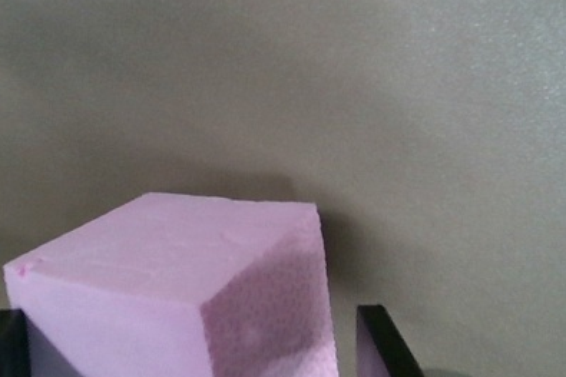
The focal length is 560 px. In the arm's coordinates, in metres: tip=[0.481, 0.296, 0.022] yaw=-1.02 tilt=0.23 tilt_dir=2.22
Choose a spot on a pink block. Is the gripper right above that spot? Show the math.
Pink block: pixel (178, 311)
Where the gripper would land: (194, 315)
Error right in the picture: about 0.009 m (as if seen from straight overhead; perspective puts the point's pixel left of the landing spot)
Error up in the picture: about 0.024 m
Picture right, in the arm's axes = (cos(yaw), sin(yaw)) = (cos(-1.02), sin(-1.02)) = (0.523, -0.852)
Picture up, in the arm's axes = (-sin(yaw), cos(yaw)) = (0.852, 0.523)
Move = error right * picture right + error up * picture up = 0.009 * (0.523, -0.852) + 0.024 * (0.852, 0.523) = (0.025, 0.005) m
Goal = tip + move = (0.481, 0.296) + (0.025, 0.005) = (0.506, 0.301) m
Distance to move = sqrt(0.025^2 + 0.005^2) = 0.025 m
Lined up (within 0.02 m)? 0.025 >= 0.02, so no
